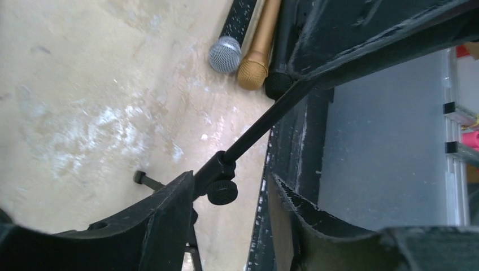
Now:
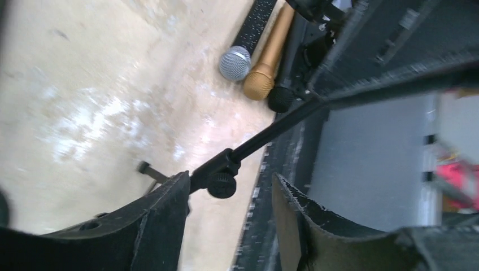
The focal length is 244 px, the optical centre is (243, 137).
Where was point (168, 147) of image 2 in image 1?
[166, 150]
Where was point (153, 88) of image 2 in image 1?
[143, 92]
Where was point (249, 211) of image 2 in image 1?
[259, 205]
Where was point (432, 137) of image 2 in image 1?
[453, 104]
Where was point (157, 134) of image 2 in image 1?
[154, 137]
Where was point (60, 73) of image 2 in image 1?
[48, 89]
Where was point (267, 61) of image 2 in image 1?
[259, 48]
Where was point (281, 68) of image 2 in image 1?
[274, 53]
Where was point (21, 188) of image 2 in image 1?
[24, 207]
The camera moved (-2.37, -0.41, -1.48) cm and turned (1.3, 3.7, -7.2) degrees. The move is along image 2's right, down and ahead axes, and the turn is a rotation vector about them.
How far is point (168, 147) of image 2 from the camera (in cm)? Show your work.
In image 1: (166, 150)
Lens distortion: small
Without the rotation = (166, 150) rotated by (-1.3, -3.7, 7.2) degrees = (147, 145)
Parallax in x = 147 - 168 = -21 px
Pixels from centre = 147 - 243 = -96 px
Depth = (focal length * move right - pixels from centre * move ahead) / parallax = (244 * (-2.37) - (-96) * (-1.48)) / (-21) = (-578.28 - 142.08) / (-21) = -720.36 / (-21) = 34.3 cm
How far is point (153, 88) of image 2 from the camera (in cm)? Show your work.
In image 1: (143, 92)
Lens distortion: small
Without the rotation = (143, 92) rotated by (-1.3, -3.7, 7.2) degrees = (131, 83)
Parallax in x = 131 - 153 = -22 px
Pixels from centre = 131 - 243 = -112 px
Depth = (focal length * move right - pixels from centre * move ahead) / parallax = (244 * (-2.37) - (-112) * (-1.48)) / (-22) = (-578.28 - 165.76) / (-22) = -744.04 / (-22) = 33.8 cm
